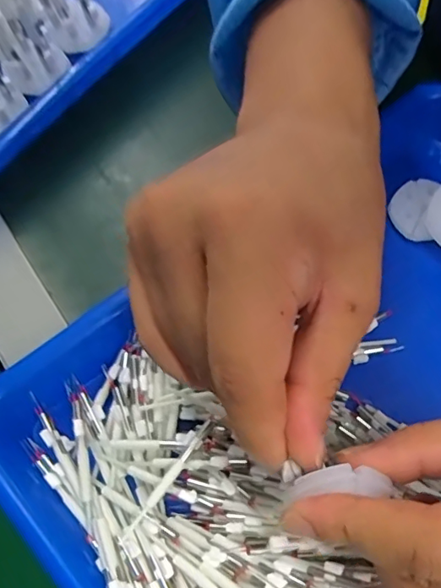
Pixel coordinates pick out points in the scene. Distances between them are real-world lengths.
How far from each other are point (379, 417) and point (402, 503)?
121 millimetres

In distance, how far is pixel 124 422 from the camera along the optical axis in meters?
0.257

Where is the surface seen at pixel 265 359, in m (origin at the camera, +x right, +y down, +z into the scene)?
(0.014, 0.021, 0.153)

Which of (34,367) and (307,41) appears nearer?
(307,41)

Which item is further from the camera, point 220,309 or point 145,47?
point 145,47

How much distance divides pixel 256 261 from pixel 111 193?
215 millimetres

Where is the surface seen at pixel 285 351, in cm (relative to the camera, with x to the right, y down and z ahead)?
(2.0, 1.8, 15.3)

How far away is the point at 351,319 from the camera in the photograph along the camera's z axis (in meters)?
0.173

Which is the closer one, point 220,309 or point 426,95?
point 220,309

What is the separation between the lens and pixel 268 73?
242 mm

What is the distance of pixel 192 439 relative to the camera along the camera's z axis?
9.40 inches

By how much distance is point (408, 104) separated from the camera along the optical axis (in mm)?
319

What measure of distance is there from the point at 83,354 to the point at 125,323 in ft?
0.086

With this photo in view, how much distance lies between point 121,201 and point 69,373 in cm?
11.5

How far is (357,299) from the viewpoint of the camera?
174 millimetres

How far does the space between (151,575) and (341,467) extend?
4.52 inches

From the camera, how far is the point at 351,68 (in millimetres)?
217

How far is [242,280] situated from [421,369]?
191 mm

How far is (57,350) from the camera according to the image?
0.274 m

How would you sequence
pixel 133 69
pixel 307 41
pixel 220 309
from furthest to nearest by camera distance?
pixel 133 69 → pixel 307 41 → pixel 220 309

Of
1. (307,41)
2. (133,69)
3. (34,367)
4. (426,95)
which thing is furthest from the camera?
(133,69)

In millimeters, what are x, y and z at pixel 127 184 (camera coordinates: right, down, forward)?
(-52, -60, 349)

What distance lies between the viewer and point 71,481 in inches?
10.13
